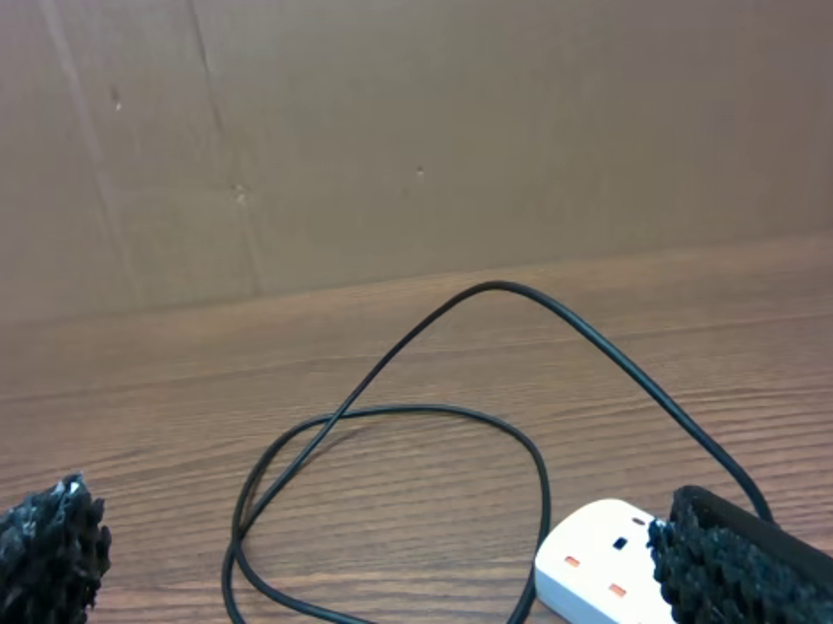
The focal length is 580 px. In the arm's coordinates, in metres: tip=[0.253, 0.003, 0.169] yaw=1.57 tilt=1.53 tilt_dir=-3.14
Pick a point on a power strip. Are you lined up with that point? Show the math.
Power strip: pixel (599, 557)
Where the gripper would land if it went straight down: below the image
Gap right in the image ≈ 0.074 m
Gap up in the image ≈ 0.111 m
Image right, in the arm's axes = (cos(yaw), sin(yaw)) = (cos(1.57), sin(1.57)) = (0.001, 1.000)
Image up, in the arm's axes = (-sin(yaw), cos(yaw)) = (-1.000, 0.001)
Move = gap right * image right + gap up * image up = 0.074 * (0.001, 1.000) + 0.111 * (-1.000, 0.001) = (-0.111, 0.074) m
New position = tip + move = (0.253, 0.003) + (-0.111, 0.074) = (0.142, 0.077) m
Distance to move = sqrt((-0.111)^2 + 0.074^2) = 0.133 m
Lined up (within 0.02 m)? 0.133 >= 0.02, so no
